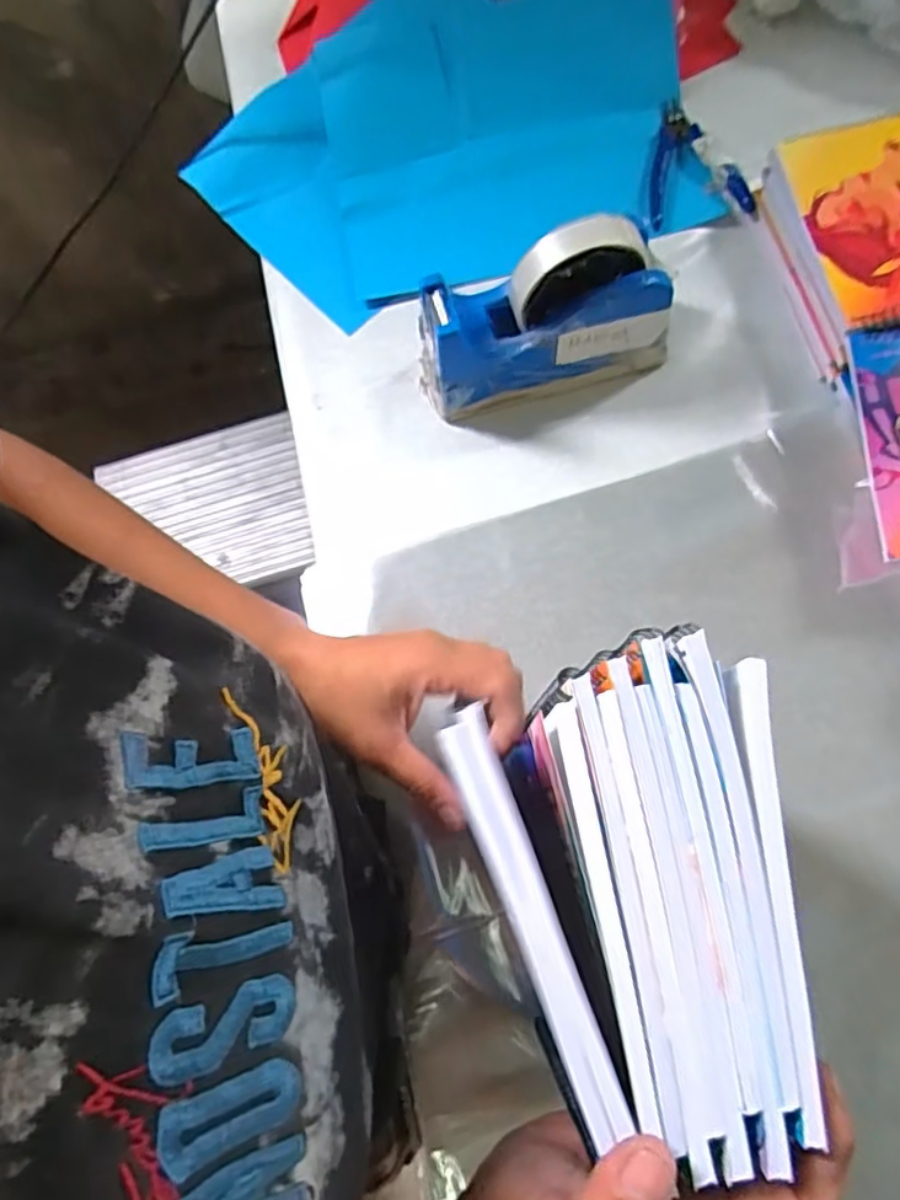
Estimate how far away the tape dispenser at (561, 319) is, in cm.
45.4
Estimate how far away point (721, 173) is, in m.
0.52
